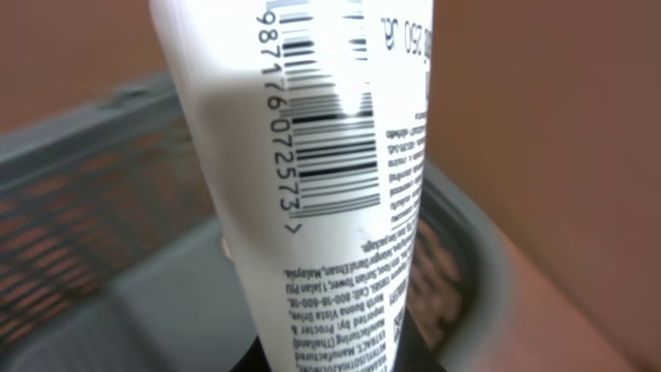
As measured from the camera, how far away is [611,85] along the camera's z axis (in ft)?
1.390

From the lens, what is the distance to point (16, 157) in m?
0.268

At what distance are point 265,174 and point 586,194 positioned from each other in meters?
0.603

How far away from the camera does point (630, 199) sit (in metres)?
0.470

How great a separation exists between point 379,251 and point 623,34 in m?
0.504

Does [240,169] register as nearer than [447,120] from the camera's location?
Yes

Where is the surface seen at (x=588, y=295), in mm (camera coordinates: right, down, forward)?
(455, 190, 588)

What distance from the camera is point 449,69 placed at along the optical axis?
1.883ft

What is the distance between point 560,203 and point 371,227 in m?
0.604

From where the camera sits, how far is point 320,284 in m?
0.066

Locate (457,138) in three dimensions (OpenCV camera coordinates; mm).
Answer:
(236, -91, 629)

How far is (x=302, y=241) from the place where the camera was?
0.065 m

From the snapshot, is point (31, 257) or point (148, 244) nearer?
point (31, 257)

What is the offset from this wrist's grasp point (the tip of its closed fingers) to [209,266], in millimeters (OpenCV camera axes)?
(-159, 69, 341)

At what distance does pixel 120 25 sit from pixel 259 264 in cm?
66.7

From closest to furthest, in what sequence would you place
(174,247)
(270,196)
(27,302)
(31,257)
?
1. (270,196)
2. (31,257)
3. (27,302)
4. (174,247)

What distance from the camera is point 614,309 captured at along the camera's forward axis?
56.6cm

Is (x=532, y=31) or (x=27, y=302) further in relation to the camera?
(x=532, y=31)

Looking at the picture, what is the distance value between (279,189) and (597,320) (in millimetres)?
753

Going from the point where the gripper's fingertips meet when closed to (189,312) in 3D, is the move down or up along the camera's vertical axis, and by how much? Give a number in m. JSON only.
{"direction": "down", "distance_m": 0.119}

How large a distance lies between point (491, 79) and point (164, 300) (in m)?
0.565

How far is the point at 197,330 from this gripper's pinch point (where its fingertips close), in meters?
0.372

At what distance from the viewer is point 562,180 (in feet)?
1.722

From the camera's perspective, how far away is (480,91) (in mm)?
553

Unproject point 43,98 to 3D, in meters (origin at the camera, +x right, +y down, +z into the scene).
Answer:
(-0.413, -0.127, 0.476)

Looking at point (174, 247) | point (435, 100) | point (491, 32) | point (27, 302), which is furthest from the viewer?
point (435, 100)

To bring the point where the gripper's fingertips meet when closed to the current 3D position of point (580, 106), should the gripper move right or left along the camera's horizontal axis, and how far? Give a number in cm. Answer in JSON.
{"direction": "right", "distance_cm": 34.6}
